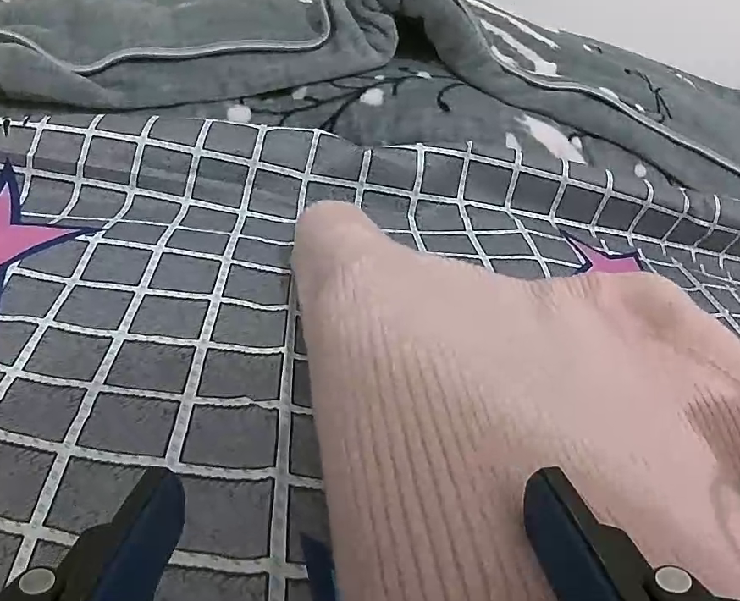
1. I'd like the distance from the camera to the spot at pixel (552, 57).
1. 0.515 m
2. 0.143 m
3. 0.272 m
1
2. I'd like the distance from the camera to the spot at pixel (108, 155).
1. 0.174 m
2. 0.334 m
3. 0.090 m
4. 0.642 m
2
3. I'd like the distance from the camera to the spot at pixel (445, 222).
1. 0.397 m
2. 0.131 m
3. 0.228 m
1
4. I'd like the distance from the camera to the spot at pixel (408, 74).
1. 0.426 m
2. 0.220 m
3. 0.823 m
1
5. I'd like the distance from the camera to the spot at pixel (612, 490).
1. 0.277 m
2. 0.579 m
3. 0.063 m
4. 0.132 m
4
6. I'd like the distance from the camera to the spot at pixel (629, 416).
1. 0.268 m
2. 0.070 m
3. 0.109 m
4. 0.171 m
4
